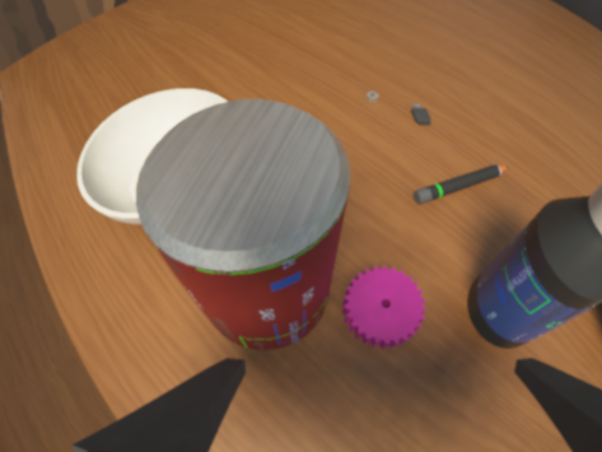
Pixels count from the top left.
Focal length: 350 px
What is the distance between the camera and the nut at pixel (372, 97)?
roughly 301 millimetres
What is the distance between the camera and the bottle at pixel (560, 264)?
roughly 130 millimetres
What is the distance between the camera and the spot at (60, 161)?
roughly 237 millimetres
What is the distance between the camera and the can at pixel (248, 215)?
roughly 99 millimetres
